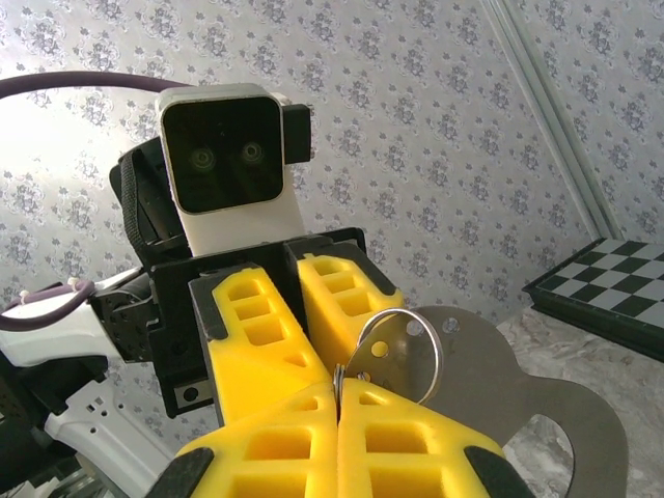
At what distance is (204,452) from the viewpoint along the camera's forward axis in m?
0.06

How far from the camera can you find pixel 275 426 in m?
0.07

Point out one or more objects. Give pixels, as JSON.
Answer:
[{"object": "flat silvery metal tag", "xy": [540, 416]}]

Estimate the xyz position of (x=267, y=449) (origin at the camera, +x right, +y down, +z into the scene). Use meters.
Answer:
(-0.012, 0.036, 0.072)

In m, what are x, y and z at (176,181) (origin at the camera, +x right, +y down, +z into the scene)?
(-0.059, -0.026, 0.153)

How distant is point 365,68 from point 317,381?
721 millimetres

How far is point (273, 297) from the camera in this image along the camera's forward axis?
0.427ft

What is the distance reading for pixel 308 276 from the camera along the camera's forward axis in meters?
0.14

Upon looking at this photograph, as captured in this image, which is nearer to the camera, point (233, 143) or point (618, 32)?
point (233, 143)

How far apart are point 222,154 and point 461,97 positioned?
2.299 feet

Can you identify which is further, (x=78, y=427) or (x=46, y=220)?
(x=46, y=220)

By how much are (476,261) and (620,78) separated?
0.37 m

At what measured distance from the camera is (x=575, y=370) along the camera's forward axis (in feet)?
1.78

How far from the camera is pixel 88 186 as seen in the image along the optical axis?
2.251 ft

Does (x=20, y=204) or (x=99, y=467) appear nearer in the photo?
(x=99, y=467)

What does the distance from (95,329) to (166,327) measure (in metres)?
0.20

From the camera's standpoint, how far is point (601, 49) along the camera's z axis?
0.61m

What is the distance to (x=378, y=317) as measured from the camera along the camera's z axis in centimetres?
10.7
